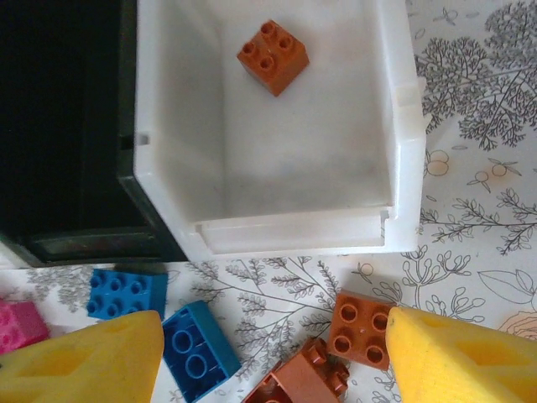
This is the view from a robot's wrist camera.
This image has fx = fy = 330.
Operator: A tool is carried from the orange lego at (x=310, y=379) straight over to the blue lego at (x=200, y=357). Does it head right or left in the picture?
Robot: left
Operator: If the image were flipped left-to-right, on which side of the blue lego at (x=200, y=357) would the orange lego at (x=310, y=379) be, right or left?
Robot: left
